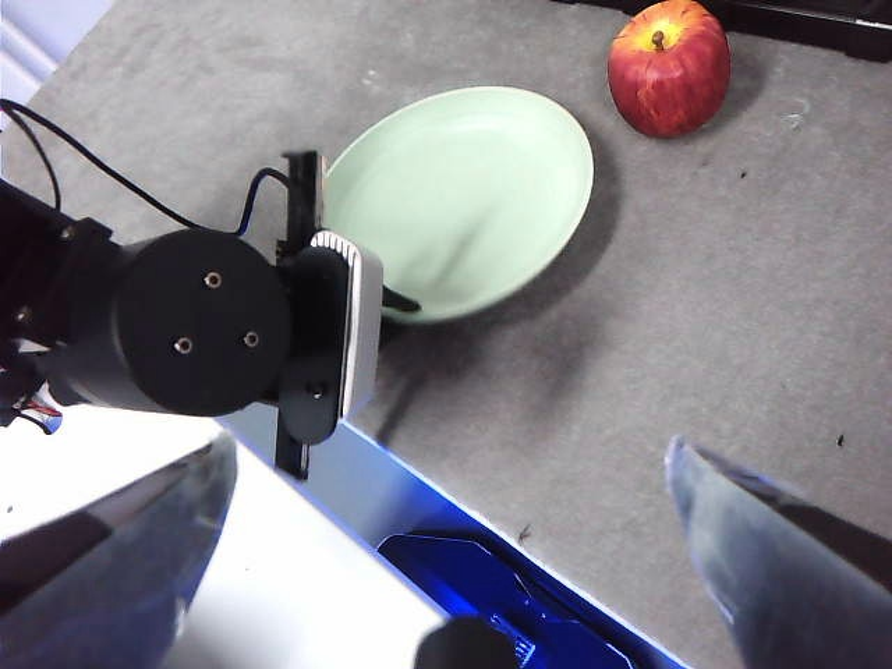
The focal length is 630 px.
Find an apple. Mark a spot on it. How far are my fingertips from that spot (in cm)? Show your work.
Where the fingertips would meet: at (456, 453), depth ≈ 13.4 cm
Apple: at (669, 67), depth ≈ 35.4 cm
Forward = object depth − fingertip depth = 35.4 − 13.4 = 22.0 cm
Right of the fingertips ≈ 11.9 cm
Down from the fingertips ≈ -17.4 cm
Distance = √(forward² + right² + down²) = √(22.0² + 11.9² + (-17.4)²) = 30.5 cm
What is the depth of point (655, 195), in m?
0.395
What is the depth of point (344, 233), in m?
0.475
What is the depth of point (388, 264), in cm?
44.9
